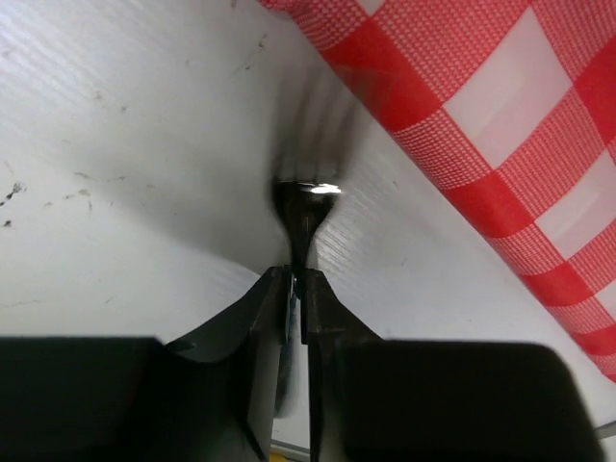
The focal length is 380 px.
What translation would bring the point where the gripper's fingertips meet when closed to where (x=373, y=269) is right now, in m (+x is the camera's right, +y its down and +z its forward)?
(0.033, -0.002, 0.006)

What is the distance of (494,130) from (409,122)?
0.024 m

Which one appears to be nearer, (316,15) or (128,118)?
(316,15)

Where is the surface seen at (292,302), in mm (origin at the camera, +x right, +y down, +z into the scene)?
(-7, 28, 157)

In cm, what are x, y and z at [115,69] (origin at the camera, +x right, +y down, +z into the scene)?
(-5.1, -4.3, 9.8)

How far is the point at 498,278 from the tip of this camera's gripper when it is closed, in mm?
94

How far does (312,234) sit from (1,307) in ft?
0.389

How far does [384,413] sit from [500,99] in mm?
97

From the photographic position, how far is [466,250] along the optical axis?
0.513 ft

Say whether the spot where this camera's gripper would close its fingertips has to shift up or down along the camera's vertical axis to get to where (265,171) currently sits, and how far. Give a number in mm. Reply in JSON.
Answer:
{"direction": "up", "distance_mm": 37}

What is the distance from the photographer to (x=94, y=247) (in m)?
0.129

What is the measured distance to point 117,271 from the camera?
0.449ft

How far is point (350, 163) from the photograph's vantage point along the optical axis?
0.408 feet

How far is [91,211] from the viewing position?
121 mm

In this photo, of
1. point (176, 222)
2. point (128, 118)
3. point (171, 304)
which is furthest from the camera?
point (171, 304)

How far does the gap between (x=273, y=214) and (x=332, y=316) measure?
4.9 centimetres

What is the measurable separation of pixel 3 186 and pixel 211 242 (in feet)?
0.208

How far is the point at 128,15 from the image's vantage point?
9.1 centimetres

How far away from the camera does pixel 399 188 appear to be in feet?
0.438

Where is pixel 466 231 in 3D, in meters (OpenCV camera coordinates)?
(0.063, -0.001, 0.150)

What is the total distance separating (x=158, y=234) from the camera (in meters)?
0.130

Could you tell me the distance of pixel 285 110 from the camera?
0.363ft

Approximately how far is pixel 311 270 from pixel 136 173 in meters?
0.070

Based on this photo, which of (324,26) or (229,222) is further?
(229,222)

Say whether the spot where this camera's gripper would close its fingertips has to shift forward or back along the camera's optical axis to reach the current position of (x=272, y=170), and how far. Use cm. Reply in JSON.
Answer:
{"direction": "back", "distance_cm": 2.8}

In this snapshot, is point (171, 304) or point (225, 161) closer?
point (225, 161)

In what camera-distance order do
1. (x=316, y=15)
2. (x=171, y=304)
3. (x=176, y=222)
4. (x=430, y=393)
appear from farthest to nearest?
(x=171, y=304)
(x=176, y=222)
(x=316, y=15)
(x=430, y=393)
